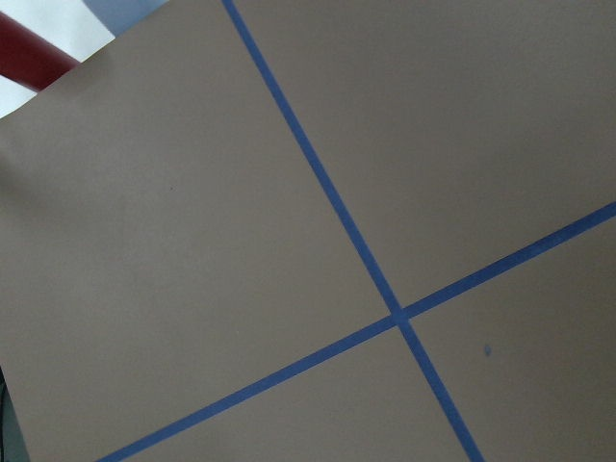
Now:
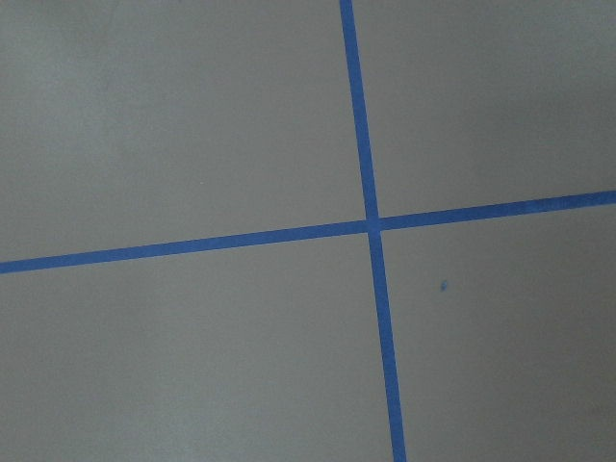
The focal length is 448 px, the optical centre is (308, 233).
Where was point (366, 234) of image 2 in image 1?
[396, 327]
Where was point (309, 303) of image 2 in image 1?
[370, 410]
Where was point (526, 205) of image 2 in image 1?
[530, 249]
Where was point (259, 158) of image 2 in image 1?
[279, 293]
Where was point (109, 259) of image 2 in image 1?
[182, 428]
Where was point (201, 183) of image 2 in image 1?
[238, 332]
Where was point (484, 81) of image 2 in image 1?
[445, 156]
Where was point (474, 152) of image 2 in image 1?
[462, 220]
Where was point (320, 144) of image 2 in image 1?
[326, 262]
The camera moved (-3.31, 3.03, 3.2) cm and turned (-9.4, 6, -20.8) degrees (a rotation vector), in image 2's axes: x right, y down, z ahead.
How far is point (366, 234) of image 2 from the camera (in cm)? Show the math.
In image 1: (396, 327)
Lens distortion: small
Corrected for the turn = (396, 327) rotated by (9.4, -6, 20.8) degrees = (323, 269)
Shift in x = 323 - 366 = -43 px
Pixels from centre = 323 - 308 = 15 px
Depth = (focal length · move right - pixels from centre · move ahead) / shift = (448 · (-3.31) - 15 · 3.2) / (-43) = (-1482.88 - 48) / (-43) = -1530.88 / (-43) = 35.6 cm
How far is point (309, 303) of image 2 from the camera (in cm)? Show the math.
In image 1: (370, 410)
Lens distortion: small
Corrected for the turn = (370, 410) rotated by (9.4, -6, 20.8) degrees = (271, 332)
Shift in x = 271 - 309 = -38 px
Pixels from centre = 271 - 308 = -37 px
Depth = (focal length · move right - pixels from centre · move ahead) / shift = (448 · (-3.31) - (-37) · 3.2) / (-38) = (-1482.88 - (-118.4)) / (-38) = -1364.48 / (-38) = 35.9 cm
